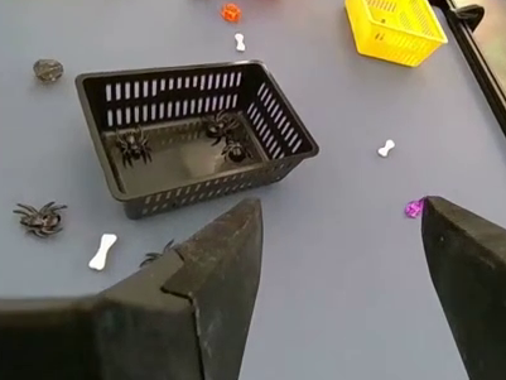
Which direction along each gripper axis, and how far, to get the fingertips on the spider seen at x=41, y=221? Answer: Left by 18.2 centimeters, down by 8.2 centimeters and forward by 14.0 centimeters.
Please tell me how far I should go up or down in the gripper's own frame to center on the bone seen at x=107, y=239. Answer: Down by 9.7 centimeters.
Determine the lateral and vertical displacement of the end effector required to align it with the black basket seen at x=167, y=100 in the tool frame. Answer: Left by 12.2 centimeters and down by 2.5 centimeters.
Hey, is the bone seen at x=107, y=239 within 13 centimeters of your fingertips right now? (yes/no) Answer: No.
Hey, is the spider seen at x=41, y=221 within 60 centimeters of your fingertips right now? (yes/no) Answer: Yes.
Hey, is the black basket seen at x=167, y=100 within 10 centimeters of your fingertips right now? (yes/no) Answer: No.
